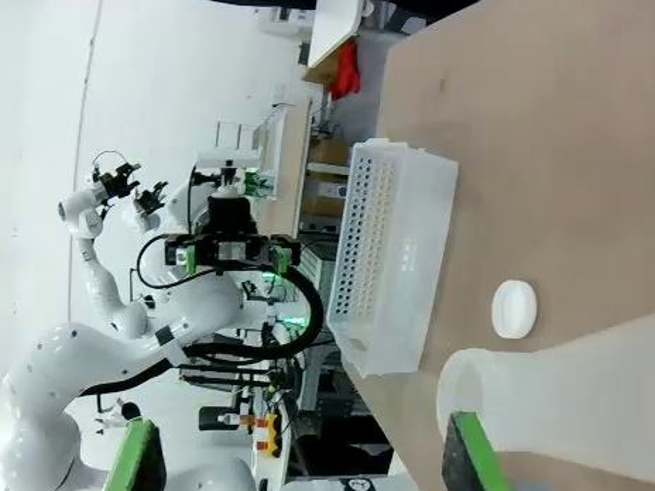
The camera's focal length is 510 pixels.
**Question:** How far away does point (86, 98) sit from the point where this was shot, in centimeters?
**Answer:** about 357.2 cm

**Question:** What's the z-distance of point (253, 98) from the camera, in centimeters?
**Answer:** about 394.6 cm

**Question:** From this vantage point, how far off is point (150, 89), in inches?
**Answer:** about 145.8 in

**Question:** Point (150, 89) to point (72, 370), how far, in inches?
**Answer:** about 137.8 in

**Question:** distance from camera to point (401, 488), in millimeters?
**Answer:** about 805 mm

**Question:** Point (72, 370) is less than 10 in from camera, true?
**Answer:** nope

